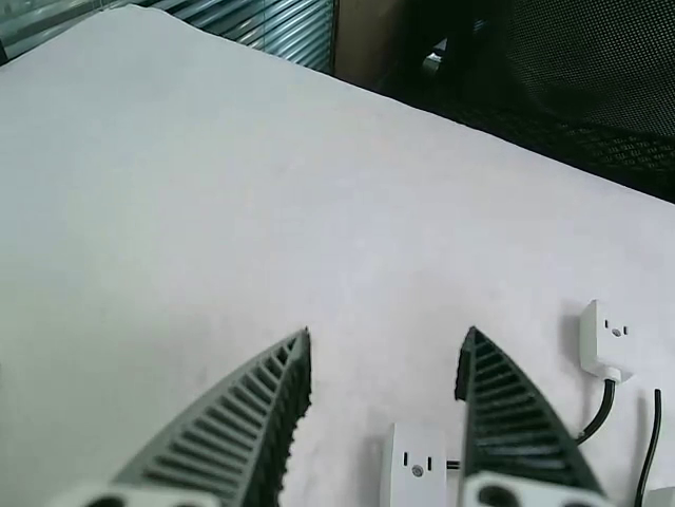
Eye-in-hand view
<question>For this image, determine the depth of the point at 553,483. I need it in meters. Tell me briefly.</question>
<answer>Measured from the camera, the point at 553,483 is 0.076m away.</answer>
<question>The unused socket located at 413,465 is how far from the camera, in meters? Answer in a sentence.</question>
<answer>The depth at the unused socket located at 413,465 is 0.242m.</answer>
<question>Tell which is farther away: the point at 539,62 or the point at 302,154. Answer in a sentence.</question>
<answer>Checking the point at 539,62 against the point at 302,154, the farther from the camera turns out to be the point at 539,62.</answer>
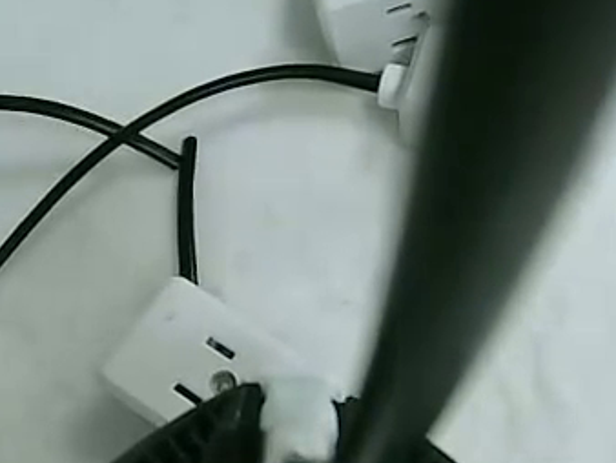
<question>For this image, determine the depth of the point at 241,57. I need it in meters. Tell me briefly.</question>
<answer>Measured from the camera, the point at 241,57 is 0.229m away.</answer>
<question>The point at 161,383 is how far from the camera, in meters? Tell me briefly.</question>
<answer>The depth at the point at 161,383 is 0.169m.</answer>
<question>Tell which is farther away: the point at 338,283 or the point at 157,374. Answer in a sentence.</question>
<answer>Checking the point at 338,283 against the point at 157,374, the farther from the camera turns out to be the point at 338,283.</answer>
